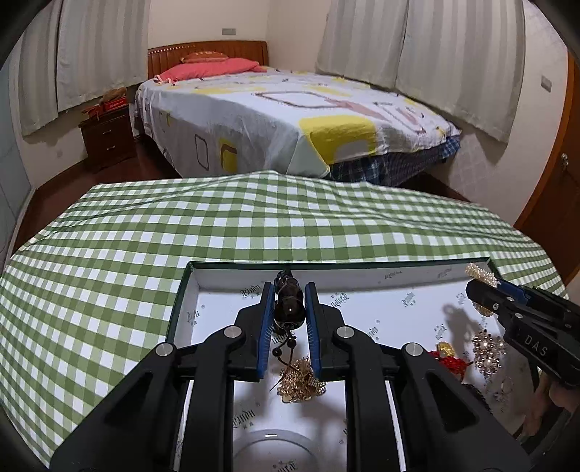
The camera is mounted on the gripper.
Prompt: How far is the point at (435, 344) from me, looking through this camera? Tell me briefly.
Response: Around 155 mm.

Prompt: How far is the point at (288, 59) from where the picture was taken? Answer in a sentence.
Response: The camera is 1863 mm from the point at (288, 59).

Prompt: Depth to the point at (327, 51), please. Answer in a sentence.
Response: The point at (327, 51) sits about 1443 mm away.

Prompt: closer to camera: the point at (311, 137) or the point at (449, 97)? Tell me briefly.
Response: Closer: the point at (311, 137)

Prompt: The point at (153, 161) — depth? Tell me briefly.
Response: 1402 mm from the camera.

